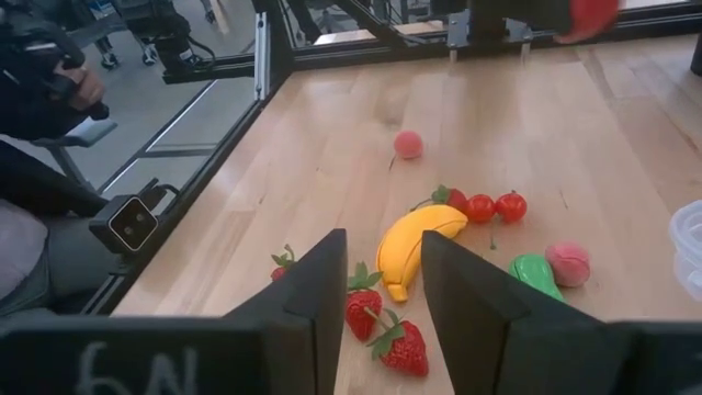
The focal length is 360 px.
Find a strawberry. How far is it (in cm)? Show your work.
Location: (364, 300)
Edge pixels: (360, 339), (367, 270)
Apparent size = sqrt((367 - 360)^2 + (339 - 270)^2) = 69 px
Real size ≈ 5.1 cm
Depth = focal length * real size / apparent size = 360 * 5.1 / 69 = 26.6 cm
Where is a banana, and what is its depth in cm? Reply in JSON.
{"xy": [437, 217], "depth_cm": 30.2}
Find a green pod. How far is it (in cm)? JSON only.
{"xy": [530, 268], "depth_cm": 25.3}
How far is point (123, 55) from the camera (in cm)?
438.6
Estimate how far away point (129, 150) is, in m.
2.45
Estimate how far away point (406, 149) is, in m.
0.41
